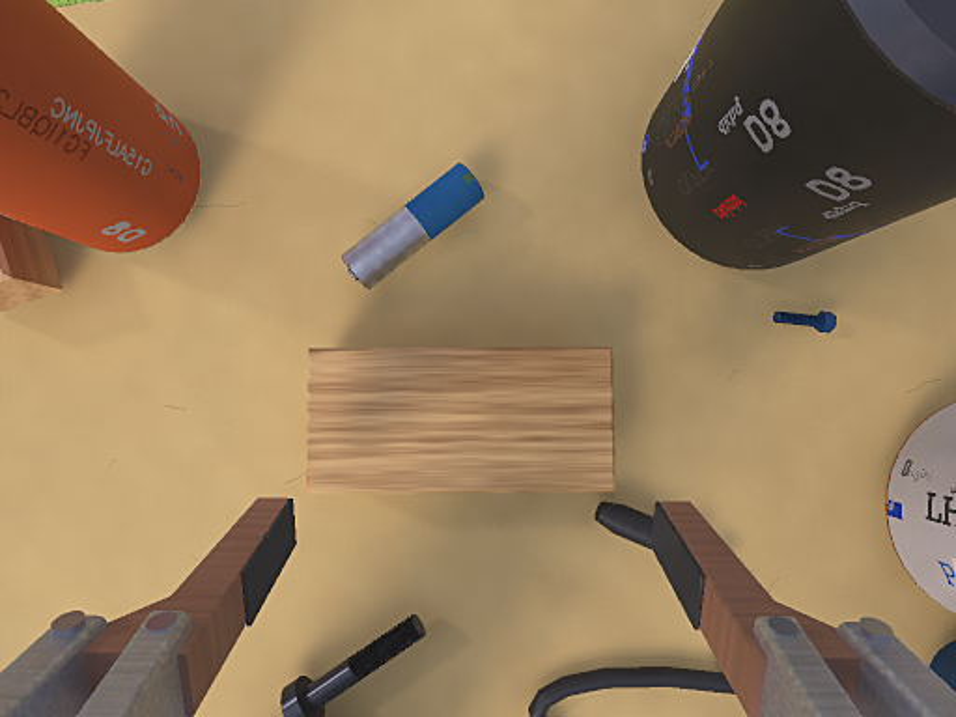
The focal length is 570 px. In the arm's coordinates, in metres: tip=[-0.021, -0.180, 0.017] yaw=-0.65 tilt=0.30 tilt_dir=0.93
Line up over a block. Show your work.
Block: pixel (460, 421)
Going straight down, the gripper lands at: (474, 487)
Error right in the picture ≈ -0.005 m
Error up in the picture ≈ 0.024 m
Picture right, in the arm's axes = (cos(yaw), sin(yaw)) = (cos(-0.65), sin(-0.65)) = (0.796, -0.605)
Picture up, in the arm's axes = (-sin(yaw), cos(yaw)) = (0.605, 0.796)
Move = error right × picture right + error up × picture up = -0.005 × (0.796, -0.605) + 0.024 × (0.605, 0.796) = (0.011, 0.022) m
Goal = tip + move = (-0.021, -0.180) + (0.011, 0.022) = (-0.010, -0.158) m
Length of the move = √(0.011² + 0.022²) = 0.025 m
Lined up before moving (within 0.02 m)? 0.025 ≥ 0.02, so no
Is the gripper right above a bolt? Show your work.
Bolt: pixel (368, 658)
Going straight down, the gripper lands at: (474, 487)
Error right in the picture ≈ -0.033 m
Error up in the picture ≈ -0.051 m
Picture right, in the arm's axes = (cos(yaw), sin(yaw)) = (cos(-0.65), sin(-0.65)) = (0.796, -0.605)
Picture up, in the arm's axes = (-sin(yaw), cos(yaw)) = (0.605, 0.796)
Move = error right × picture right + error up × picture up = -0.033 × (0.796, -0.605) + (-0.051) × (0.605, 0.796) = (-0.057, -0.021) m
Goal = tip + move = (-0.021, -0.180) + (-0.057, -0.021) = (-0.078, -0.201) m
Length of the move = √((-0.057)² + (-0.021)²) = 0.061 m
Lined up (within 0.02 m)? 0.061 ≥ 0.02, so no
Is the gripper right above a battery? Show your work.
Battery: pixel (413, 226)
Going straight down, the gripper lands at: (474, 487)
Error right in the picture ≈ -0.021 m
Error up in the picture ≈ 0.085 m
Picture right, in the arm's axes = (cos(yaw), sin(yaw)) = (cos(-0.65), sin(-0.65)) = (0.796, -0.605)
Picture up, in the arm's axes = (-sin(yaw), cos(yaw)) = (0.605, 0.796)
Move = error right × picture right + error up × picture up = -0.021 × (0.796, -0.605) + 0.085 × (0.605, 0.796) = (0.035, 0.080) m
Goal = tip + move = (-0.021, -0.180) + (0.035, 0.080) = (0.014, -0.100) m
Length of the move = √(0.035² + 0.080²) = 0.087 m
Lined up (within 0.02 m)? 0.087 ≥ 0.02, so no
